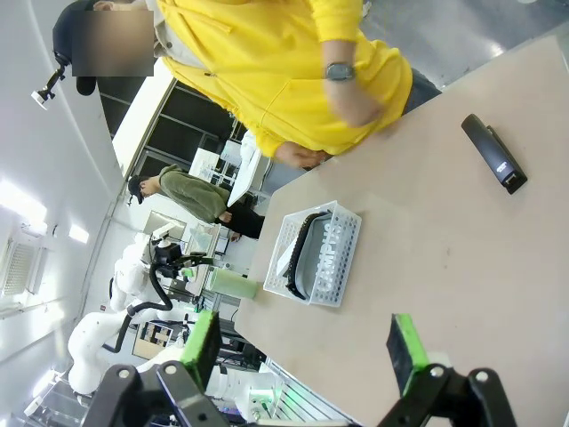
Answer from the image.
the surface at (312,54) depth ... 62 cm
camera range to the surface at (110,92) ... 383 cm
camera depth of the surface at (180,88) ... 446 cm
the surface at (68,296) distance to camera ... 364 cm
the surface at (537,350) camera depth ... 24 cm
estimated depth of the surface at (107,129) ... 380 cm
